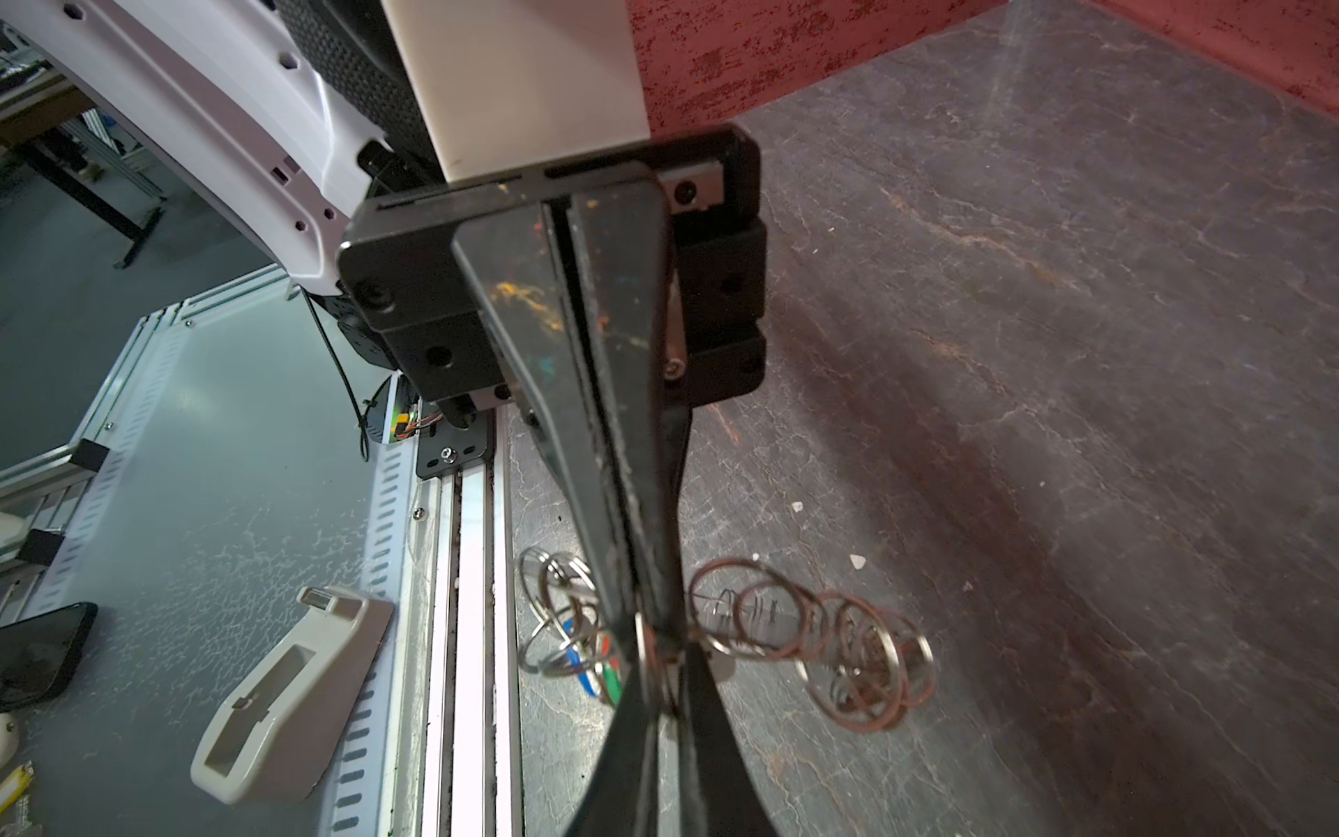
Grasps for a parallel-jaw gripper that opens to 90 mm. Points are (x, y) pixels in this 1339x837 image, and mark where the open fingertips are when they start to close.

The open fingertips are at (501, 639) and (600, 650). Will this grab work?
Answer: No

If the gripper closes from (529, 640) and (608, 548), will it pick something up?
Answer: No

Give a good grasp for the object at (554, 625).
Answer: [[527, 686], [575, 611]]

